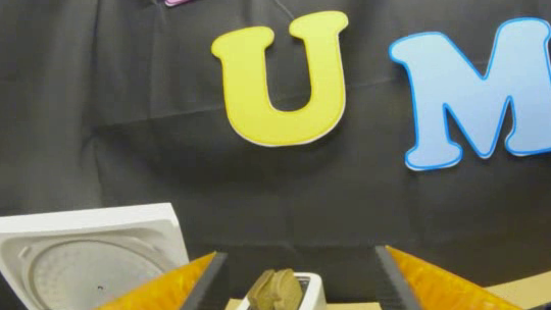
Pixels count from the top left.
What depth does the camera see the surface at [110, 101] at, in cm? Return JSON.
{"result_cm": 90.6}
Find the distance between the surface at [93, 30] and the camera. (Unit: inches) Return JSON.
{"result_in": 36.8}
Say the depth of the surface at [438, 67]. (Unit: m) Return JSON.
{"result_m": 0.571}
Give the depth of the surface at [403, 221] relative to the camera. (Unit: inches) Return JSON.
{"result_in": 25.6}
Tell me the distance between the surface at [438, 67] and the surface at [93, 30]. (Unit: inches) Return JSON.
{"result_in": 42.5}
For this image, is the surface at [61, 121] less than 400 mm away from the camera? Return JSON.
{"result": false}
